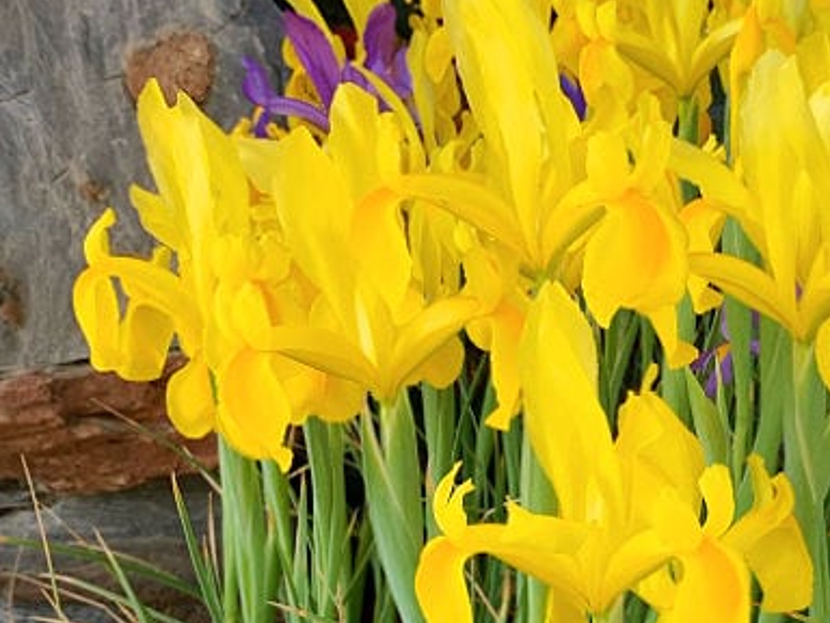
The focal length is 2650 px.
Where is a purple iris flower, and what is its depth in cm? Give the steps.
Location: (331, 70)
Endpoints: (245, 96), (405, 48)
Size in the image = sqrt((405 - 245)**2 + (96 - 48)**2) = 167 px
Actual size ~ 6.9 cm
Depth = focal length * actual size / size in the image = 2650 * 6.9 / 167 = 109.5 cm
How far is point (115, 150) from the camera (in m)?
1.190
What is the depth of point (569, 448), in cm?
66.5
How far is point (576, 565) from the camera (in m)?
0.657
